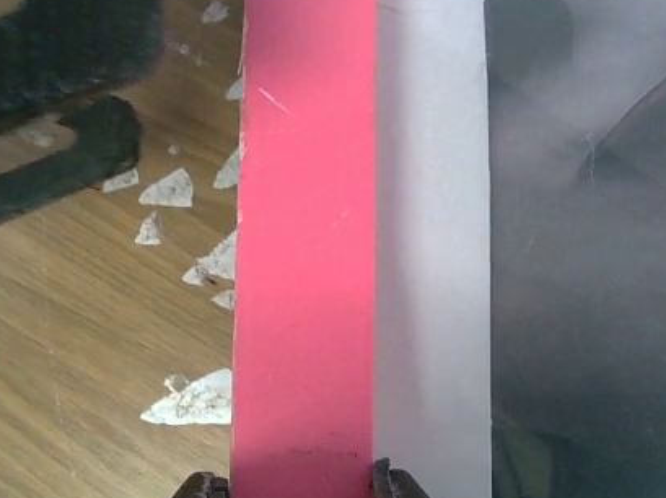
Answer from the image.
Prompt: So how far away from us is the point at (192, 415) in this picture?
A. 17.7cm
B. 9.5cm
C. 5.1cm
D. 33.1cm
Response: A

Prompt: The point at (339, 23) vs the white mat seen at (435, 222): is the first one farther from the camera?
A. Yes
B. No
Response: B

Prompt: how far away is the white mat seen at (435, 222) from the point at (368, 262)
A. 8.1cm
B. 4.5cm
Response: A

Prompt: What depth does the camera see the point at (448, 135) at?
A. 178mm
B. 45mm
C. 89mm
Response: A

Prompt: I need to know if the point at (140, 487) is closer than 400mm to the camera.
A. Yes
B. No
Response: A

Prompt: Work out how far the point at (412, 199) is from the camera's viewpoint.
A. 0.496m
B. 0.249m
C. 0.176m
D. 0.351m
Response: C

